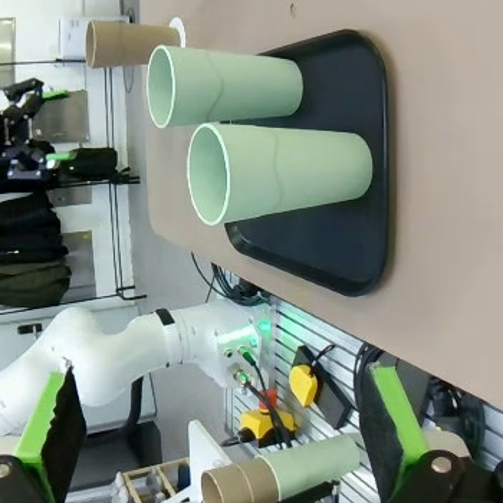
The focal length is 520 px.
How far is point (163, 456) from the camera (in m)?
4.452
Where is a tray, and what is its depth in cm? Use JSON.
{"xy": [331, 247], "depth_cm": 55.3}
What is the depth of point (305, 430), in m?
0.900
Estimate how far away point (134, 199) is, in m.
4.056
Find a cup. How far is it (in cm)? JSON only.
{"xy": [197, 86], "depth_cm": 49.9}
